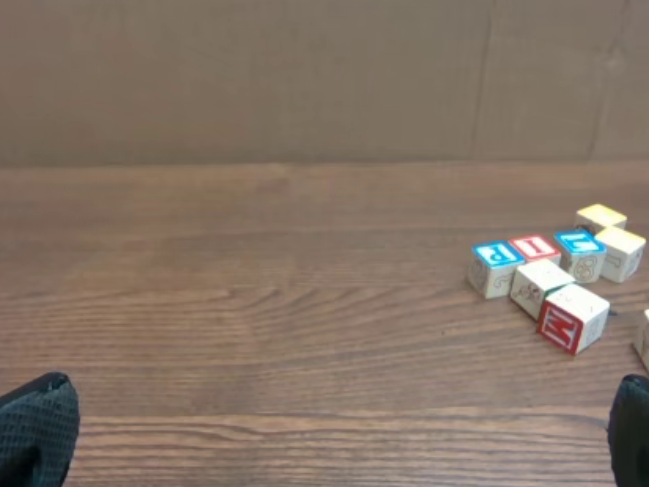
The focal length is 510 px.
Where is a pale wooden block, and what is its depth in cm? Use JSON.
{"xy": [574, 313], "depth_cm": 32.9}
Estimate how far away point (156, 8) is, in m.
0.557
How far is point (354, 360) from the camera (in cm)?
33.7
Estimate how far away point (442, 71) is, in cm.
58.3
